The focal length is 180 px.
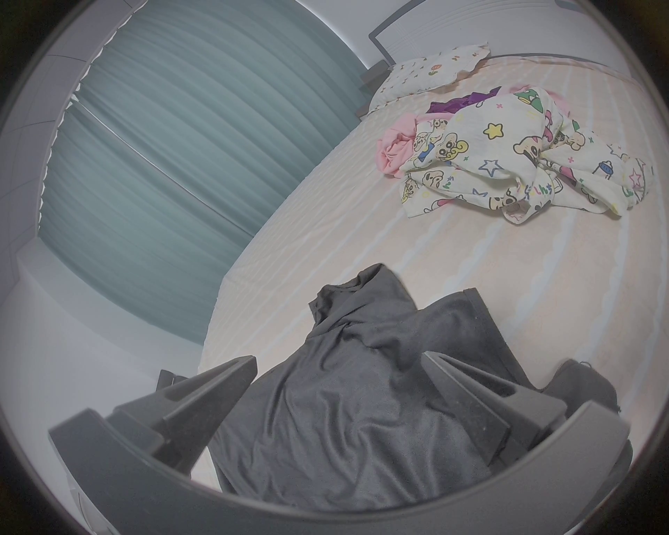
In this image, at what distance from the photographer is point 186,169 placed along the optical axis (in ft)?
3.299

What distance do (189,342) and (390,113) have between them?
2.885 metres

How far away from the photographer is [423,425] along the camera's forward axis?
12.2 centimetres

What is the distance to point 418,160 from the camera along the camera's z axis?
241mm

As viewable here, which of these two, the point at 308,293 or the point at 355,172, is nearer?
the point at 308,293

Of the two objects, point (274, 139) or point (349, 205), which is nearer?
point (349, 205)

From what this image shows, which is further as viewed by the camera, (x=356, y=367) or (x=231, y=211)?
(x=231, y=211)

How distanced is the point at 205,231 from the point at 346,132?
1429mm

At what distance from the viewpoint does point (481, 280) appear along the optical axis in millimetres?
163

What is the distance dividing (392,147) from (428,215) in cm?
18.5

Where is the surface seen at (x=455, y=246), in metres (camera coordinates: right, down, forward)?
(0.155, -0.027, 0.203)

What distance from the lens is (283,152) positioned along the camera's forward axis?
1200 millimetres

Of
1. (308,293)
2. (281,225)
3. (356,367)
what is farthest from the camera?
(281,225)

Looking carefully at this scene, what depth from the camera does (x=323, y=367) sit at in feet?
0.741

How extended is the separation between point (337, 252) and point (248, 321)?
339 mm

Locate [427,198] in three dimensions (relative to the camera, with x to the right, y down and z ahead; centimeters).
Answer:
(14.8, -10.9, 25.6)

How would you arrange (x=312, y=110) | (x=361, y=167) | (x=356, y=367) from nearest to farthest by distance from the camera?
1. (x=356, y=367)
2. (x=361, y=167)
3. (x=312, y=110)

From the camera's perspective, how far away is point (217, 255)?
4.762 ft

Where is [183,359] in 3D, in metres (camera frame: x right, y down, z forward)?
(-1.779, 1.077, 1.593)

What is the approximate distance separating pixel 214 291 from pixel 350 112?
207.4 centimetres

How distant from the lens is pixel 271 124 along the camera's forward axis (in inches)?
41.76

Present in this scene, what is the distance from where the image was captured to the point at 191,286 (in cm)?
151.7

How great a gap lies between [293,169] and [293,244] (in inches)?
40.55
